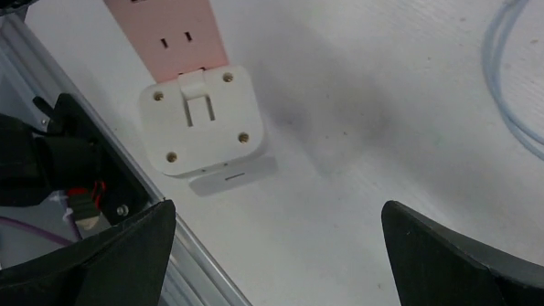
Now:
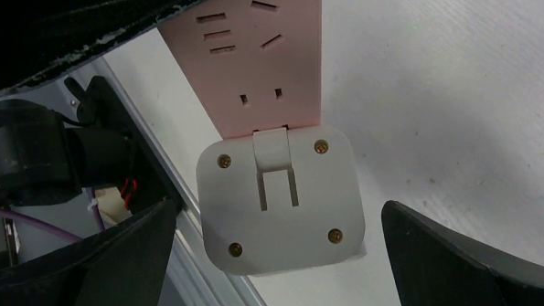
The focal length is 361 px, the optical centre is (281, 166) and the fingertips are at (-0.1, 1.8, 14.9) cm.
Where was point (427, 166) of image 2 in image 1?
[339, 122]
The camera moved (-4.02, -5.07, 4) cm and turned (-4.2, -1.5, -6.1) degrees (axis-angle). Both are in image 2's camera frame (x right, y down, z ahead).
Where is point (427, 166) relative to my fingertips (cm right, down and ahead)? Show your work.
Match in image 1: (339, 122)
Lens distortion: small
Without the rotation = (339, 122) rotated by (4.2, 1.5, 6.1) degrees = (355, 102)
Shift in x = 355 − 427 = -72 px
Pixels from centre = 355 − 281 = 74 px
Depth = (focal length × move right − pixels from centre × move ahead) ÷ shift = (361 × (-4.02) − 74 × 4) ÷ (-72) = (-1451.22 − 296) ÷ (-72) = -1747.22 ÷ (-72) = 24.3 cm
Right of the camera = (x − centre x) × depth ÷ focal length = (427 − 281) × 24.3 ÷ 361 = 9.8 cm
Down from the camera = (y − centre y) × depth ÷ focal length = (166 − 166) × 24.3 ÷ 361 = 0.0 cm
From the fingertips = (right, down, depth) − fingertips = (9.8, 0.0, 24.3) − (-0.1, 1.8, 14.9) = (9.9, -1.8, 9.4) cm
If I closed now, would that point be between the fingertips? no
